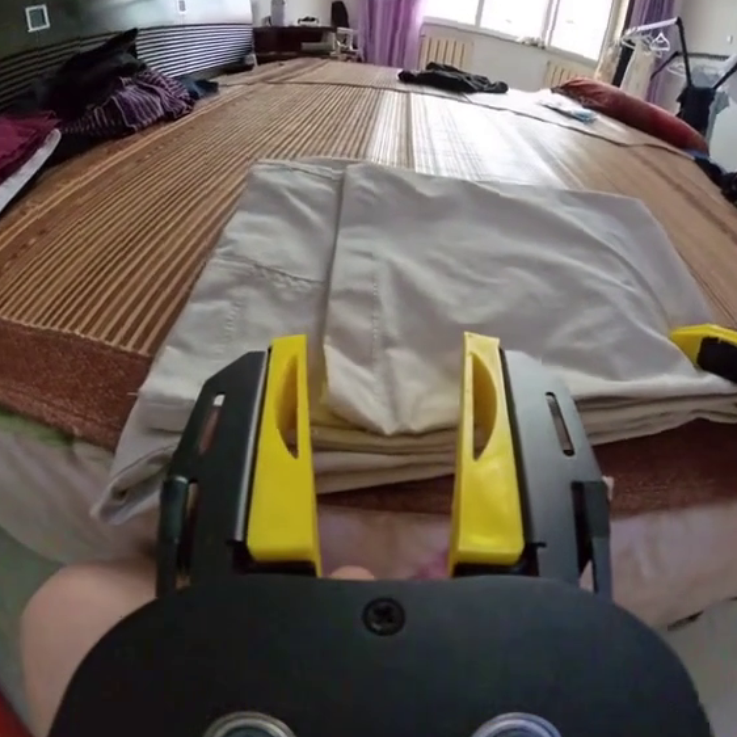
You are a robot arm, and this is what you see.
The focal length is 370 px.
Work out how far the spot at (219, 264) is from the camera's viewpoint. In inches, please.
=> 10.1 in.
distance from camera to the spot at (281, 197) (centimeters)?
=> The camera is 32.6 cm from the spot at (281, 197).
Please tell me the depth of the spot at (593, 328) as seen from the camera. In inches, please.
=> It's roughly 9.9 in from the lens.
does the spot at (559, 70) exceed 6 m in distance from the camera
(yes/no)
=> No
